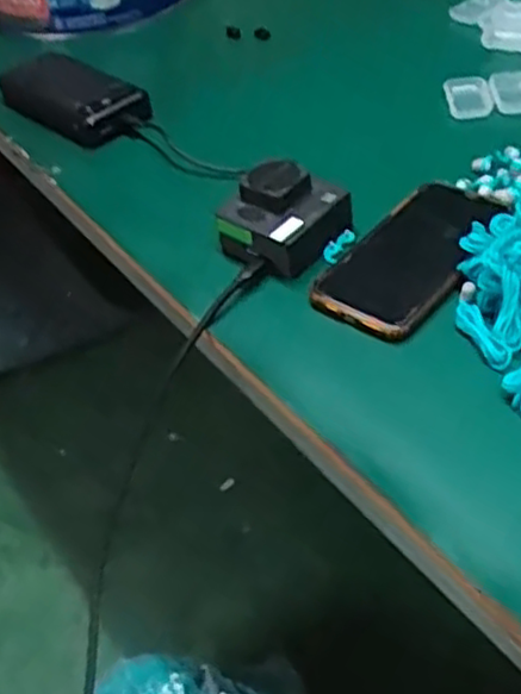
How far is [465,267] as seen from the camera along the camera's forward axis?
0.533 metres

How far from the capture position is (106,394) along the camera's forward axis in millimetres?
1545

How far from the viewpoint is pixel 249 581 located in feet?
4.051

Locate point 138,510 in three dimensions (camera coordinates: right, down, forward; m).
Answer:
(-0.218, 0.295, 1.441)

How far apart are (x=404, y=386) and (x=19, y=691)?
1031mm

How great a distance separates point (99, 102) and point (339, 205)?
284 mm

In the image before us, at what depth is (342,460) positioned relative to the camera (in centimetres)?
46.0

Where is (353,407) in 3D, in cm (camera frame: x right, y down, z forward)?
(5.6, 3.7, 48.2)

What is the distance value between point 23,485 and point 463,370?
1.202 m

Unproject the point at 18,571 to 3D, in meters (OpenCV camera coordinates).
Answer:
(-0.402, 0.376, 1.335)

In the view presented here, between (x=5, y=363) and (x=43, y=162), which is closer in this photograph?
(x=43, y=162)

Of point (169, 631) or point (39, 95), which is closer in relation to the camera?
point (39, 95)

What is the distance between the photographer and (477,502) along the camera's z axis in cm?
41.3

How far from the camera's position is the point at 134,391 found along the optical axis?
1.542m

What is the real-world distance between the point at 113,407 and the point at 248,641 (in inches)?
21.55

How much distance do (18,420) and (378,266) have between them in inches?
45.65

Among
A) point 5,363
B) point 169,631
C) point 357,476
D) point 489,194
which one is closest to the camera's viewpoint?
point 357,476

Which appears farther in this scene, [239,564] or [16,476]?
[16,476]

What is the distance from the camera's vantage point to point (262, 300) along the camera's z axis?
1.850ft

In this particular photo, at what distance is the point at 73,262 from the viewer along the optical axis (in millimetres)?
1530

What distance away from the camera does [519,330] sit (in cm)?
49.1

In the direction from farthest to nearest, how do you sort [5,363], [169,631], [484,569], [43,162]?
1. [5,363]
2. [169,631]
3. [43,162]
4. [484,569]

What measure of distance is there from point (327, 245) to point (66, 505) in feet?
3.479
